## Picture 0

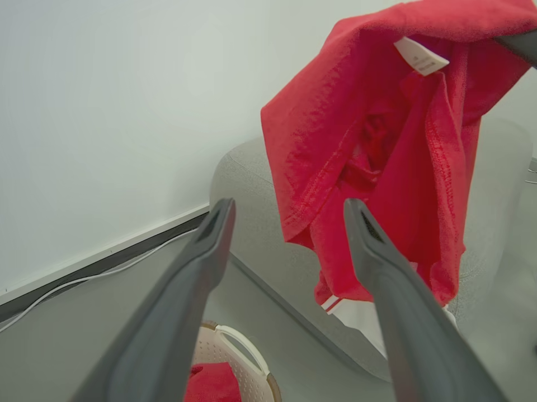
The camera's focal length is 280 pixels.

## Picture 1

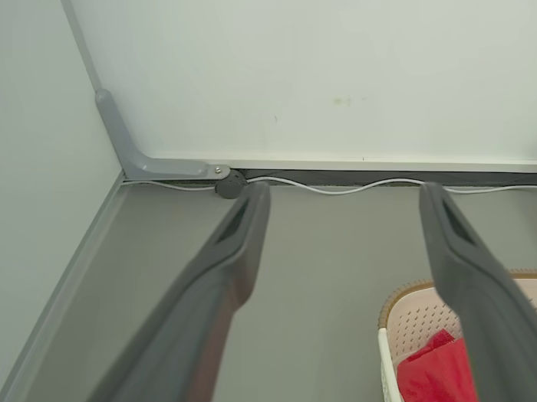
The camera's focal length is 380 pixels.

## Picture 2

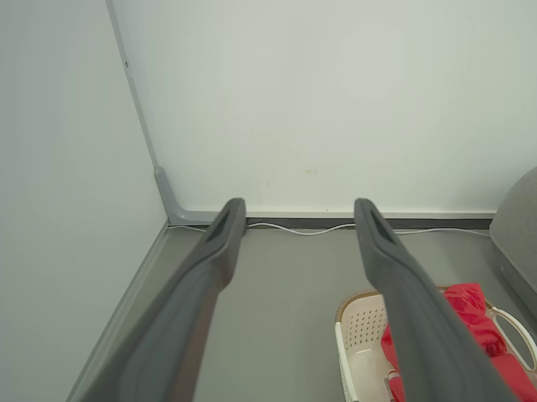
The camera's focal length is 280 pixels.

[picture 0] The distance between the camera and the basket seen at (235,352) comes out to forty-one centimetres.
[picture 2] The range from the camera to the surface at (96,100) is forty-eight centimetres.
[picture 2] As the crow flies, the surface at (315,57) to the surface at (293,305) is fifty-three centimetres.
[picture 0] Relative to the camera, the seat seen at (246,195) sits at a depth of fifty centimetres.
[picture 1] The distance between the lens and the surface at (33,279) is forty-nine centimetres.
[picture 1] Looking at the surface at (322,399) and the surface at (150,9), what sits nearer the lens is the surface at (322,399).
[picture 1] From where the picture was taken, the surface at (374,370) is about forty-eight centimetres away.
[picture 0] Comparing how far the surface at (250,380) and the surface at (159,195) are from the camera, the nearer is the surface at (250,380).
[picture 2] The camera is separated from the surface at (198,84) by sixty centimetres.
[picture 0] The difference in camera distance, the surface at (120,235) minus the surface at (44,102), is twenty-two centimetres.
